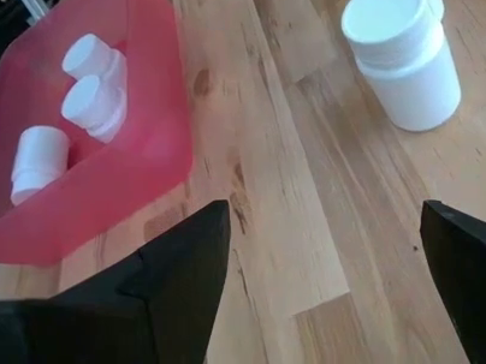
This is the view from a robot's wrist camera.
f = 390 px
(1) For the small white bottle near (390, 22), what's the left/right correction for the gripper?
Solution: Roughly 2.7cm to the right.
(2) Robot self-check: advance 9.9cm in gripper direction; still short of the small white bottle near (390, 22)?
Solution: No
